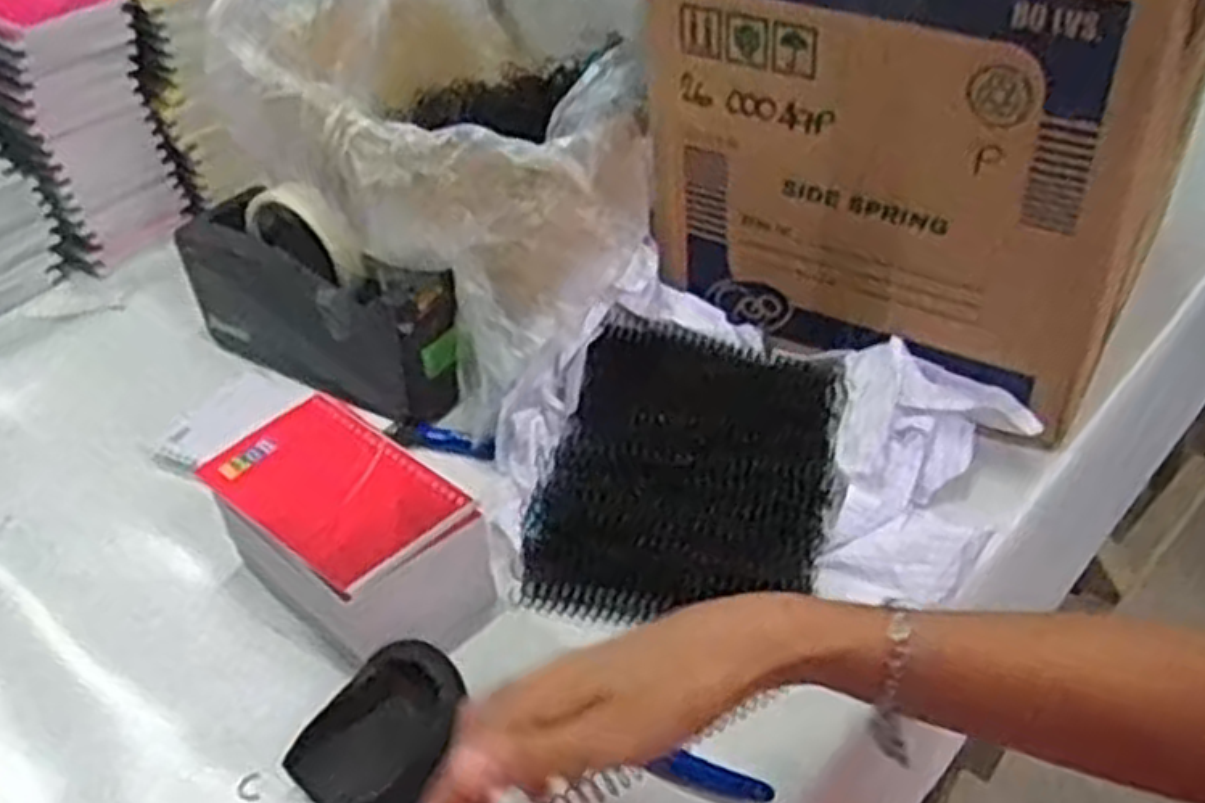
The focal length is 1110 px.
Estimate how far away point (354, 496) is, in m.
0.56
